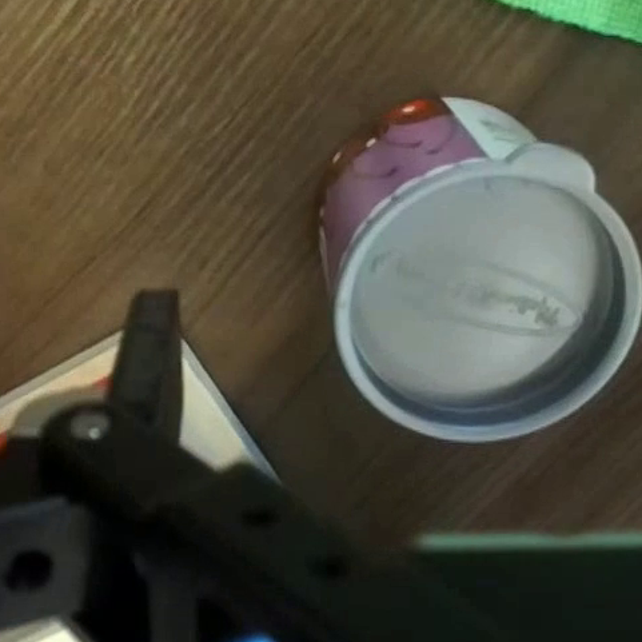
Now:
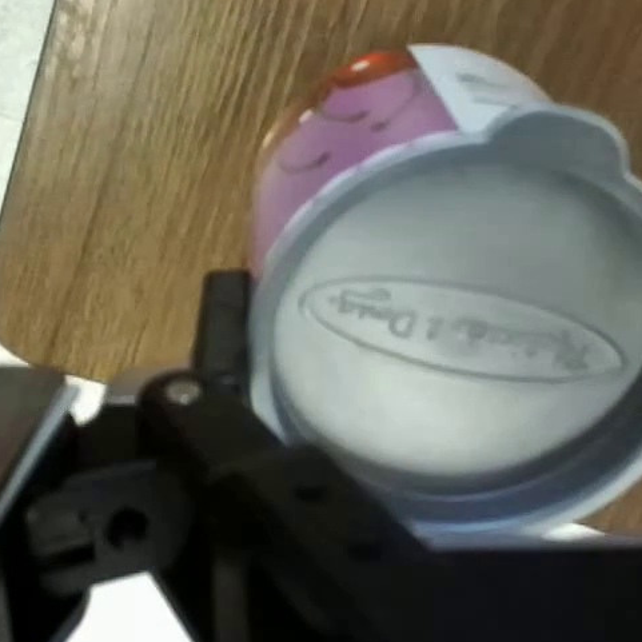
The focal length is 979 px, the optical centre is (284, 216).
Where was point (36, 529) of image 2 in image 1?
on the gripper
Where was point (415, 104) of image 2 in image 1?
moved
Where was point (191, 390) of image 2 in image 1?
on the gripper
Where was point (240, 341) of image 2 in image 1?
on the gripper
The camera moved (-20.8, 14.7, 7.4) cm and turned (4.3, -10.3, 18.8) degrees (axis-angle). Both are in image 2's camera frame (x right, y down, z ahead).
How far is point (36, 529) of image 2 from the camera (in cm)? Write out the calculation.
In image 1: it moves with the camera, so can't triangulate
Estimated depth ~ 10.6 cm
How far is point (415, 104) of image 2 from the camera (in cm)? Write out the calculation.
In image 1: it moved, so can't triangulate
Estimated depth ~ 14.9 cm
